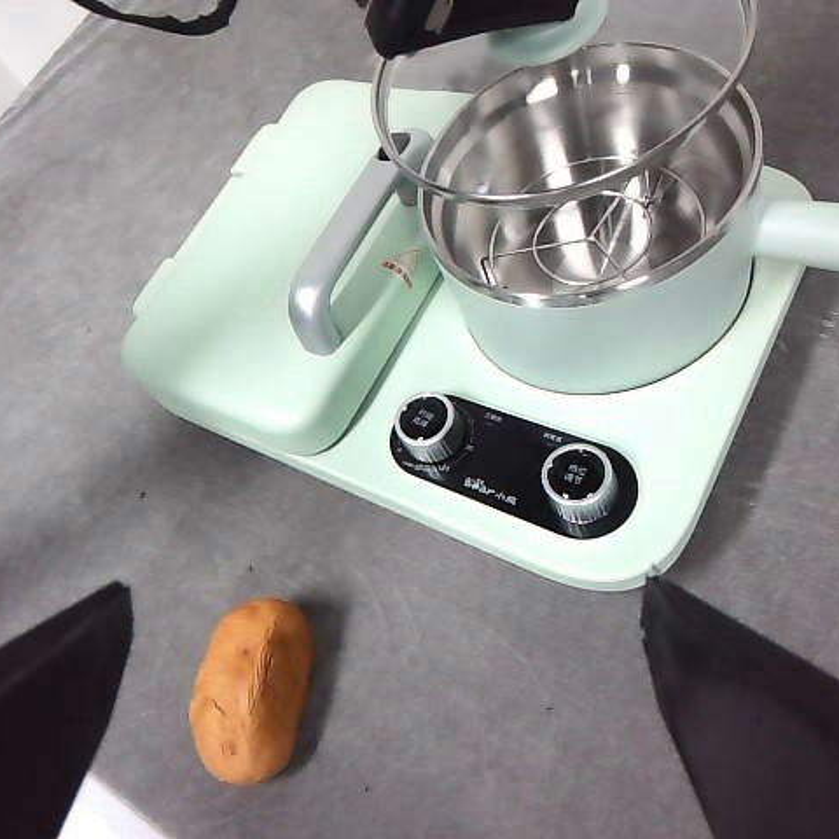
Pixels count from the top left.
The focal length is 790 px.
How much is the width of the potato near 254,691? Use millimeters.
59 millimeters
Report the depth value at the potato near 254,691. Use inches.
15.7 inches
